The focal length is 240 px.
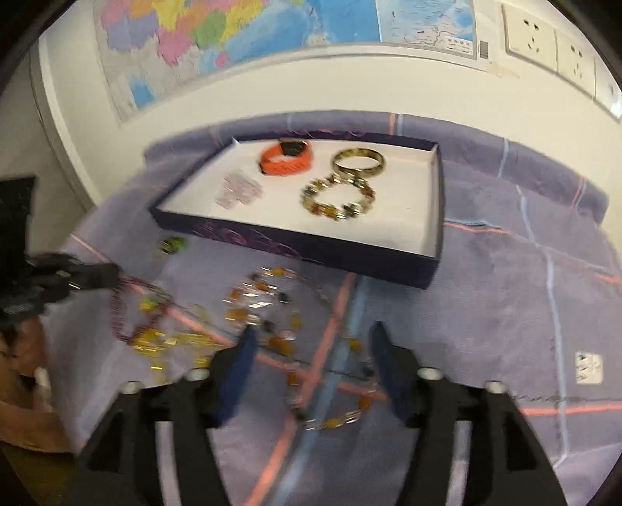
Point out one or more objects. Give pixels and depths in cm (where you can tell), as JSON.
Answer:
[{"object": "green pendant", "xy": [171, 245], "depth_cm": 20.8}, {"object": "horn bangle", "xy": [359, 162]}, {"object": "yellow chain", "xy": [167, 343]}, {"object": "orange watch", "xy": [288, 158]}, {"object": "brown bead bracelet", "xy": [338, 201]}, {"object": "white tag", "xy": [589, 368]}]

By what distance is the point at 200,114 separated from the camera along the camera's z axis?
0.39 m

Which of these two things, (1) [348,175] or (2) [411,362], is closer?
(2) [411,362]

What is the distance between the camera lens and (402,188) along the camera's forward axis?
217mm

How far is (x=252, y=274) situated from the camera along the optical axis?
0.18 m

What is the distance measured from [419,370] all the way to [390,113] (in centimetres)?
33.4

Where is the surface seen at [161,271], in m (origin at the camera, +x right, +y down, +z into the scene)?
(-0.145, 0.002, 0.198)

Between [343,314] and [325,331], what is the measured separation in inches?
0.62

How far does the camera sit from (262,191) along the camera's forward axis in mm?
249

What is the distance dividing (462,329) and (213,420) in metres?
0.14

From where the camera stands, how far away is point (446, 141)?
0.26 m

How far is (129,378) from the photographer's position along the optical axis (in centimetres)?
13.1

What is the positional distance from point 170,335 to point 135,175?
492 mm

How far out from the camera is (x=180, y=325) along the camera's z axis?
0.16 metres

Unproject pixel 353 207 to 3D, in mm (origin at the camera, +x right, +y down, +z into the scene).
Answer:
(35, -52, 194)

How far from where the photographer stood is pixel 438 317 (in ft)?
0.43

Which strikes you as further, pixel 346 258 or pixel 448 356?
pixel 346 258

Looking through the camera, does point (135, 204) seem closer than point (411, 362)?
No
